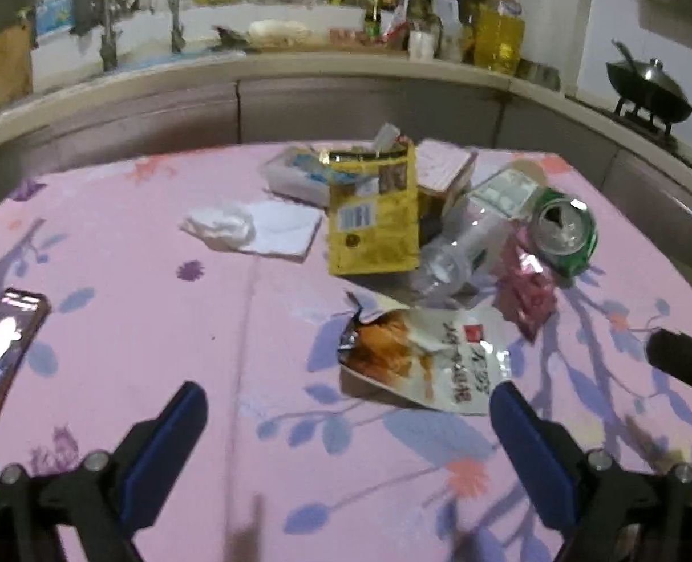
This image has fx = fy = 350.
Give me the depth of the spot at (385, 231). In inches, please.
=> 10.2
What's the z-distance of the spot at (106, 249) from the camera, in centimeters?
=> 29.5
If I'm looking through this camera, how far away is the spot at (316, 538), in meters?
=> 0.148
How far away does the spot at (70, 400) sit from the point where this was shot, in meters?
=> 0.177
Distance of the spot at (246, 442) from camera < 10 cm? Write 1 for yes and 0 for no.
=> 0
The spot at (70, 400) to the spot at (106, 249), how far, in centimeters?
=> 17.1
